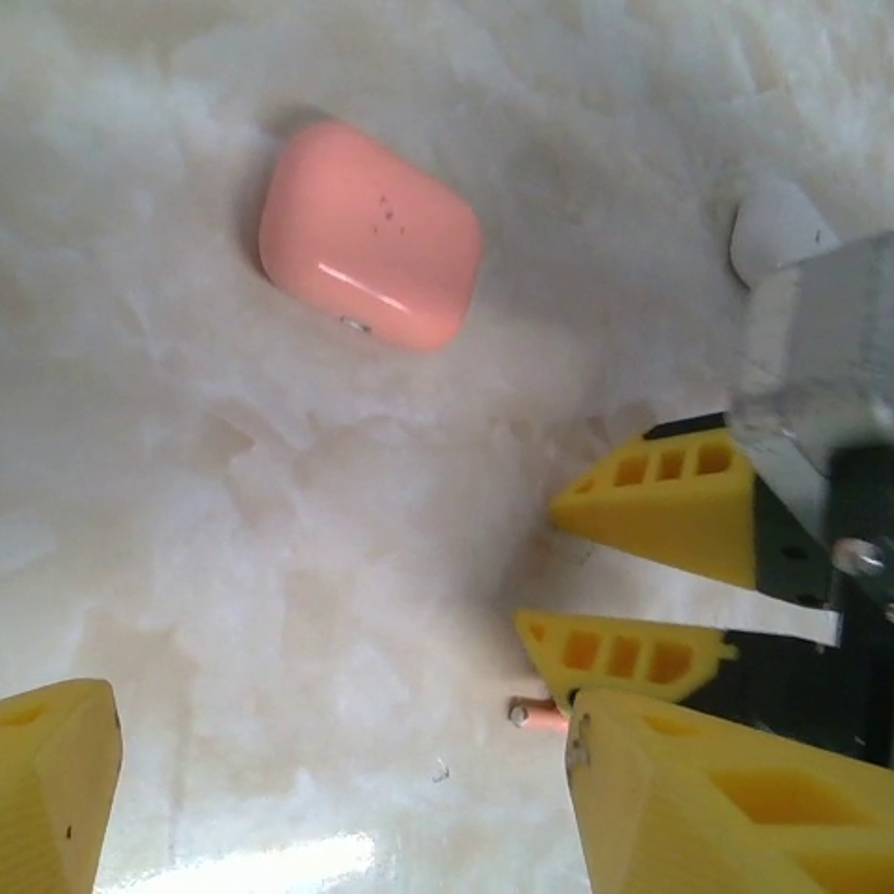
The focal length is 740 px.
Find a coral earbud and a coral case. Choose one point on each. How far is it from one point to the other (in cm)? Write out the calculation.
Coral earbud: pixel (535, 710), depth ≈ 21.7 cm
Coral case: pixel (367, 233), depth ≈ 17.1 cm
Offset in the image plane ≈ 13.8 cm
Depth offset = 21.7 − 17.1 = 4.6 cm
Straight-line distance = √(offset in the image plane² + depth offset²) = √(13.8² + 4.6²) = 14.5 cm
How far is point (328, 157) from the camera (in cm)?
16.8
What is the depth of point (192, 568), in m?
0.166
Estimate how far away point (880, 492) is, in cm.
10.3
